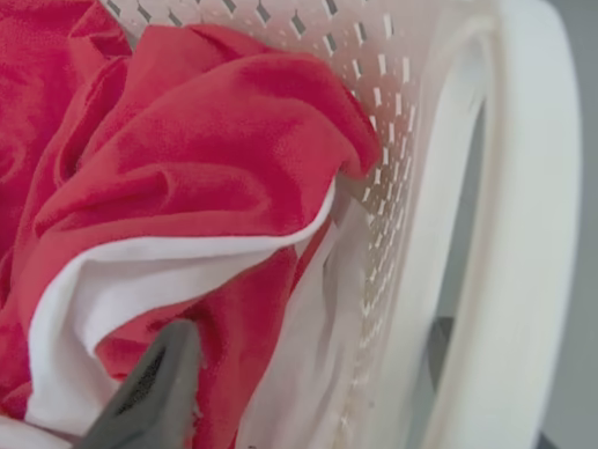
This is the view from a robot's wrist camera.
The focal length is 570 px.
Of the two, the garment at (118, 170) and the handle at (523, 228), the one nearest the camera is the handle.
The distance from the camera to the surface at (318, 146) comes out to 13.5 cm.
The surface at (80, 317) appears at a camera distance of 12.5 cm.
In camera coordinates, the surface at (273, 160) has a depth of 13.4 cm.
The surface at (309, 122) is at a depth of 13.6 cm.
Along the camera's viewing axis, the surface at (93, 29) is 20.0 cm out.
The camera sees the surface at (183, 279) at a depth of 12.7 cm.
